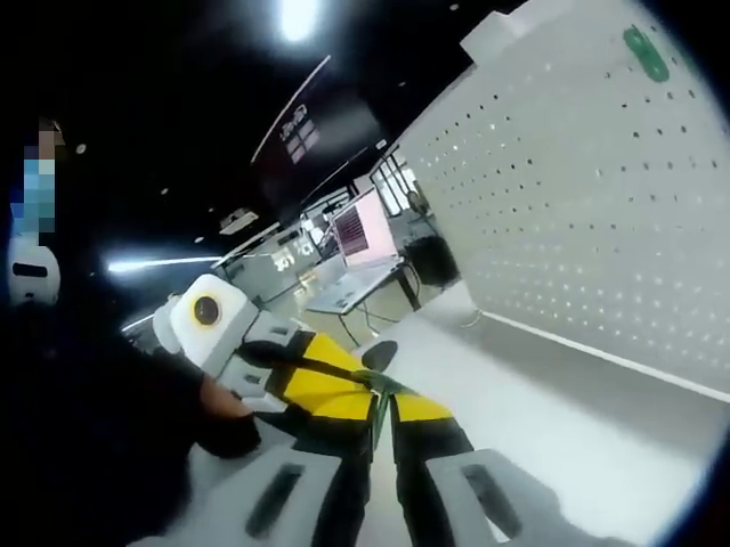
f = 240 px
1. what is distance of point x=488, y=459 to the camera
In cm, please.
Maybe 4.7 centimetres.
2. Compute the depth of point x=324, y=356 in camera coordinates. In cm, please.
I'd estimate 13.7 centimetres.
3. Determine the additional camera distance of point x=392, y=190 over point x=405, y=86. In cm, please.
299.1 centimetres farther.
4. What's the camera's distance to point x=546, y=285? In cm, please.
That's 26.3 centimetres.
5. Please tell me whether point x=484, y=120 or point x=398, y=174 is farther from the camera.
The farther one is point x=398, y=174.
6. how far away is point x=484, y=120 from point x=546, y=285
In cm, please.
Approximately 22.0 centimetres.
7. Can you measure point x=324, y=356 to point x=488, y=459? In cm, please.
About 10.9 centimetres.
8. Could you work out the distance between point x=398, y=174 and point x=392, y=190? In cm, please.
Best guess: 42.3 centimetres.
